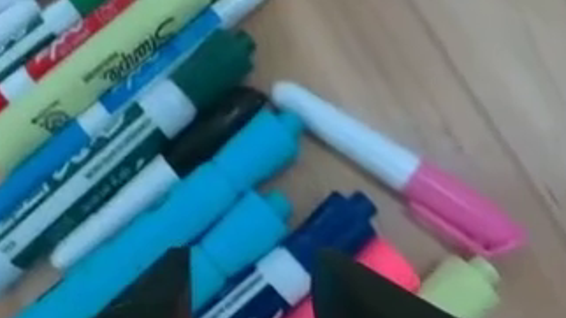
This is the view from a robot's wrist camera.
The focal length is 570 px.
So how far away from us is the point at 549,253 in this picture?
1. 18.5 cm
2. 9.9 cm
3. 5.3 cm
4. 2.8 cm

1

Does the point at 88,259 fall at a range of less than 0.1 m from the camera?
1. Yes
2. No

2

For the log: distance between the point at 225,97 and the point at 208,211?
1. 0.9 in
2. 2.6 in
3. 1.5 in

3

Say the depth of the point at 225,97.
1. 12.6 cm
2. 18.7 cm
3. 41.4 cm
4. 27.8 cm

2

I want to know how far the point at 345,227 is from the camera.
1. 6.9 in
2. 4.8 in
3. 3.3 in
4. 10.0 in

1

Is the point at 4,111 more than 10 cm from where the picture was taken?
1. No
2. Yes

2

